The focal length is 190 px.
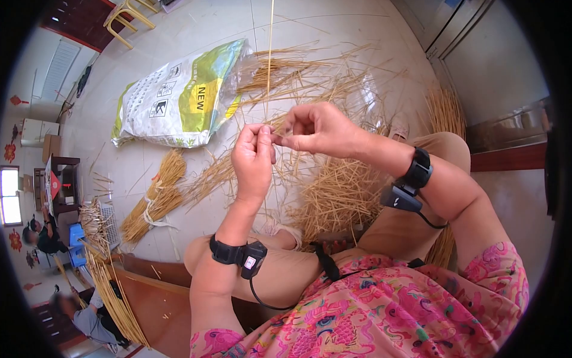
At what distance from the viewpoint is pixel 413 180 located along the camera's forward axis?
8.48 inches

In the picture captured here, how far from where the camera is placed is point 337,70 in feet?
2.242

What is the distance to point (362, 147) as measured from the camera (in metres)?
0.225

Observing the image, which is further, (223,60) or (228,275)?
(223,60)

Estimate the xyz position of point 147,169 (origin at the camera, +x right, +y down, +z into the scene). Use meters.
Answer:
(-0.810, -0.052, 0.862)

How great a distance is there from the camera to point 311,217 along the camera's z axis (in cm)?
65.8

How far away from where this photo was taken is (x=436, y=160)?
20.0 centimetres

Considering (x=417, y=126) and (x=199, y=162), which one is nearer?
(x=417, y=126)

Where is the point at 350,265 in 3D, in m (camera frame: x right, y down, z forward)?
(0.145, 0.193, 0.365)

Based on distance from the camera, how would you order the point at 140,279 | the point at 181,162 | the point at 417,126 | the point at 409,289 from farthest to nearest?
1. the point at 181,162
2. the point at 417,126
3. the point at 140,279
4. the point at 409,289

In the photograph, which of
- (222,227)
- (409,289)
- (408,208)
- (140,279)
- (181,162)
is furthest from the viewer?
(181,162)

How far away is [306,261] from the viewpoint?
1.468ft

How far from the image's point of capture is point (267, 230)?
68.3 centimetres

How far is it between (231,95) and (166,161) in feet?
1.432

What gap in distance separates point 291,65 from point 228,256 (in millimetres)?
770

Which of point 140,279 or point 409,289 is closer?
point 409,289

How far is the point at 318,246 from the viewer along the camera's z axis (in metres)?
0.526

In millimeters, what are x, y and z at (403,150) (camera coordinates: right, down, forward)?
(161, -37, 214)

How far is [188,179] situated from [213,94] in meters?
0.405

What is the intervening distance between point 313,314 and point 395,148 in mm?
267

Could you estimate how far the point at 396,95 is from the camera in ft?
2.148

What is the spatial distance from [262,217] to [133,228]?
80.4cm

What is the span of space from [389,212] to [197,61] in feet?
3.119
